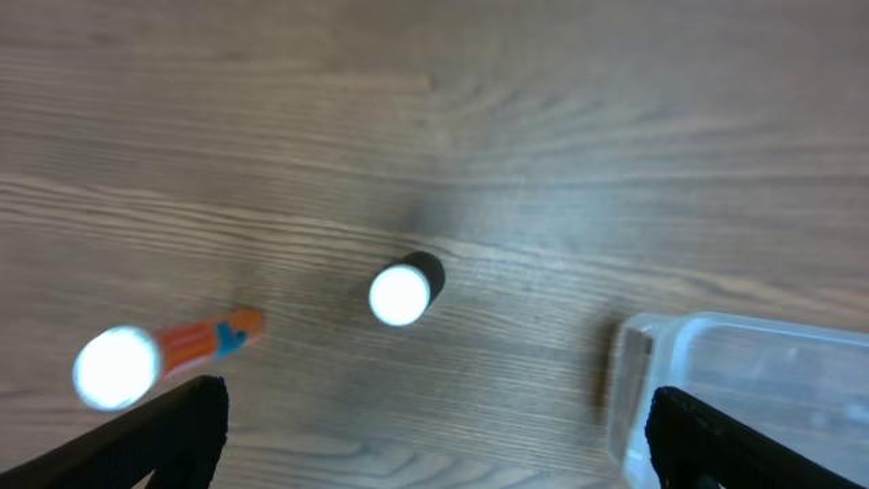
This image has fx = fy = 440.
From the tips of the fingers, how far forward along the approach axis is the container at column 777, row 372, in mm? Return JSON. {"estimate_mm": 178}
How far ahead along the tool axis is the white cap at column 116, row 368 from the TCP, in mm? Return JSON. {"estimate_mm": 79}
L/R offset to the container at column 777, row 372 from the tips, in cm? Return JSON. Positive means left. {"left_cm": -25.1}
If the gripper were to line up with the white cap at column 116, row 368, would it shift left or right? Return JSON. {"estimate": "left"}
